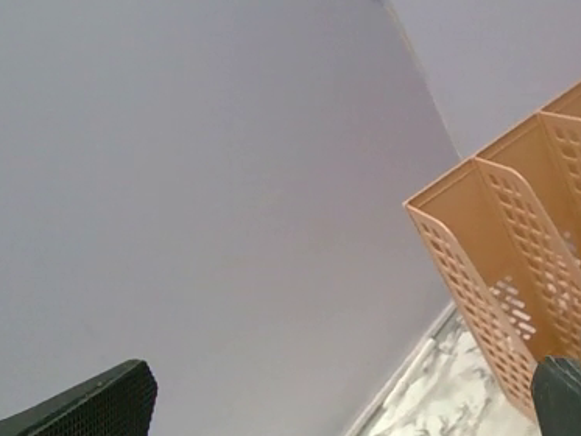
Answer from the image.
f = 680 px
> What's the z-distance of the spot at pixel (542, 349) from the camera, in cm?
Close to 71.2 centimeters.
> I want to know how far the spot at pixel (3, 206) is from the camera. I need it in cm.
Its depth is about 61.3 centimeters.
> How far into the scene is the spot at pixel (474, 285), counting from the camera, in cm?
It's 58.0 centimeters away.
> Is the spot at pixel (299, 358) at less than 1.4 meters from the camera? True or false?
true
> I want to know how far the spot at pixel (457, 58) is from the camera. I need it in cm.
It's about 86.1 centimeters away.
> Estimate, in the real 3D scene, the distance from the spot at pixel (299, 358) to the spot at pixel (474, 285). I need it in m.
approx 0.280 meters
